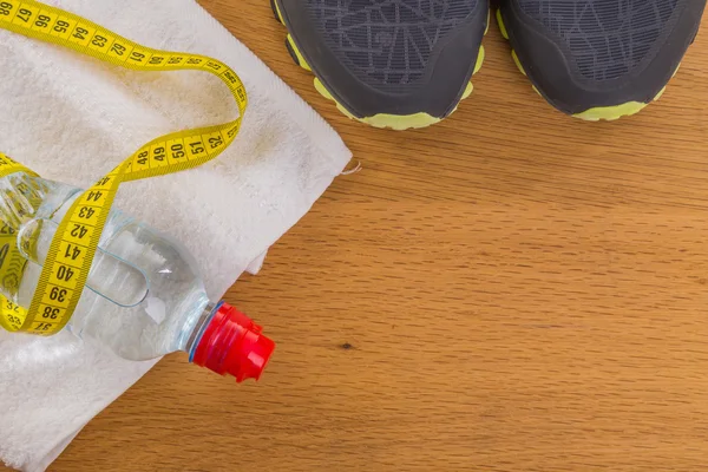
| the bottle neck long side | 3.4 centimeters |
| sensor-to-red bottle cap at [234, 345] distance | 52.5 centimeters |
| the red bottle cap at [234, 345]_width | 3.2 centimeters |
